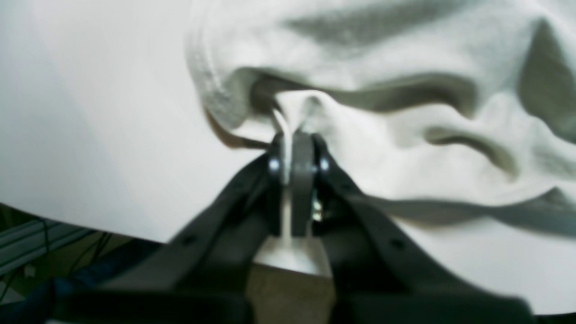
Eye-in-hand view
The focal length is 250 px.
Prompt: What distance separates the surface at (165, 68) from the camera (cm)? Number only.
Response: 12.3

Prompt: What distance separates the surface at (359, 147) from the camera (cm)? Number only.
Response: 10.8

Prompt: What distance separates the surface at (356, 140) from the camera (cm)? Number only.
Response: 10.8

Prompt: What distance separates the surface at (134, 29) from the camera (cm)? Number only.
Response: 12.2

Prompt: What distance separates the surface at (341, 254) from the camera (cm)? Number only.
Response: 8.2

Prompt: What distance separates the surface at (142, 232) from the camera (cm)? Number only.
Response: 14.3

